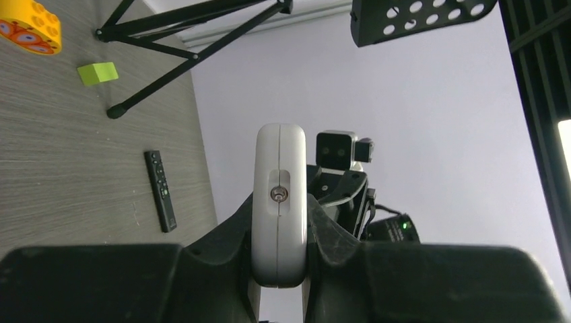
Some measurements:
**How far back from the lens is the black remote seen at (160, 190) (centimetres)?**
Its depth is about 52.4 centimetres.

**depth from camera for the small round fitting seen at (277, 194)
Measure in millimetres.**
About 90 millimetres.

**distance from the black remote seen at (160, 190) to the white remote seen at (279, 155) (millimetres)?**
Somewhere around 486 millimetres.

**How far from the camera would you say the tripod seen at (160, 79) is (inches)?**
17.1 inches from the camera.

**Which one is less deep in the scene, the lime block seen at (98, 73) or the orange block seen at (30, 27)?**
The orange block, I think.

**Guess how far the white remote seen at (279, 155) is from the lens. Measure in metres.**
0.096 metres or so.

